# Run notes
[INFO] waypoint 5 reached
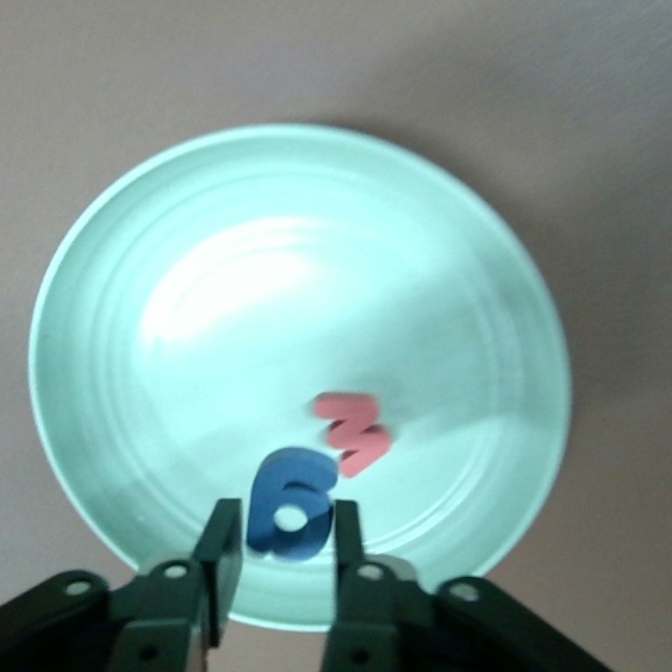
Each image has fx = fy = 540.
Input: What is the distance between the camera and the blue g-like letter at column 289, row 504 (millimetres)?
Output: 154 millimeters
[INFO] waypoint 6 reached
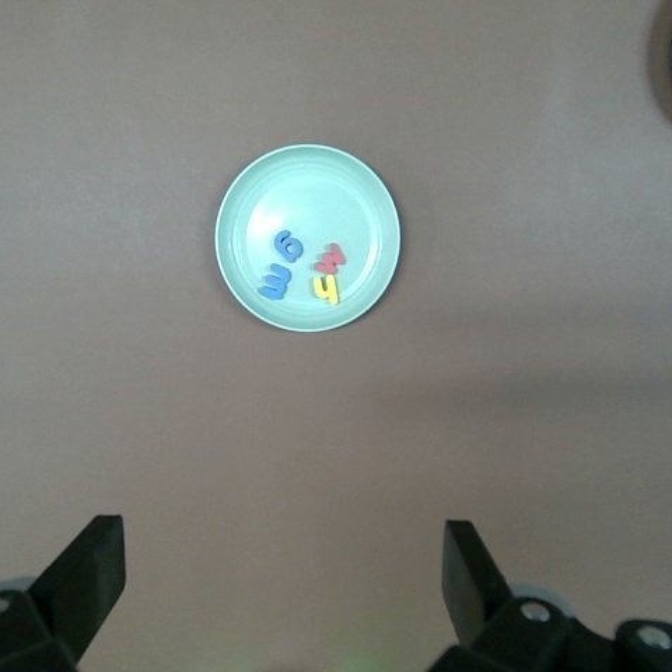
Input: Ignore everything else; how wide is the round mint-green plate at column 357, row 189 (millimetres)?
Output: 200 millimeters
